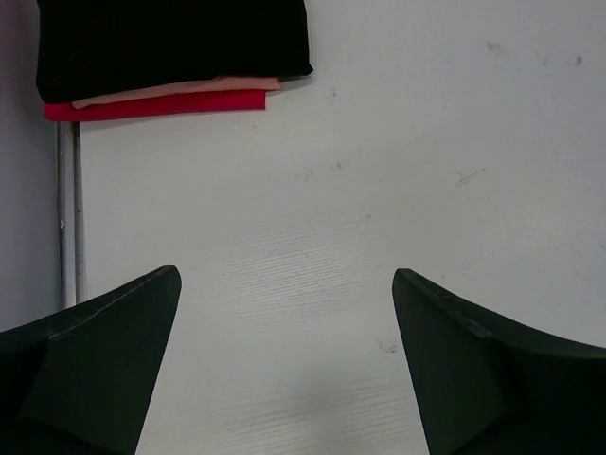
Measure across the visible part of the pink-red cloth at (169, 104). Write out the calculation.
Physical size ~ 23.5 cm
Edges: (44, 113), (264, 98)
Size in pixels = sqrt((264 - 44)**2 + (113 - 98)**2) = 221 px
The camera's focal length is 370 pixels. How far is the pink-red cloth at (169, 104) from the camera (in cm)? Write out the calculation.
Depth = focal length * physical size / size in pixels = 370 * 23.5 / 221 = 39.3 cm
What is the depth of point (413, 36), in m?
0.423
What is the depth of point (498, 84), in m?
0.405
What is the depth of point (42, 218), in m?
0.403
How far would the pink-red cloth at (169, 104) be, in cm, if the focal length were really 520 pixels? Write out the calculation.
Depth = focal length * physical size / size in pixels = 520 * 23.5 / 221 = 55.3 cm
